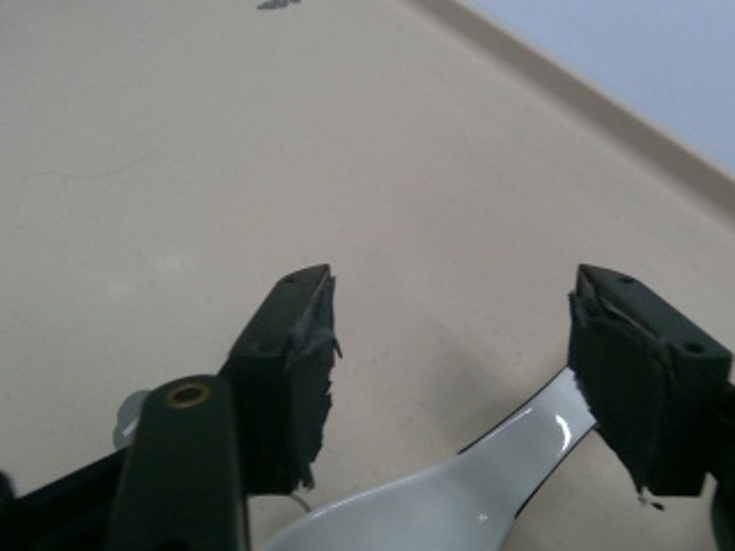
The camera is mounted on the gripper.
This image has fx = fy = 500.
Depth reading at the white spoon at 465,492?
12.4 centimetres.
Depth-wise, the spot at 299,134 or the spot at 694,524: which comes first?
The spot at 694,524.
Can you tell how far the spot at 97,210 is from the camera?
18.0 centimetres.
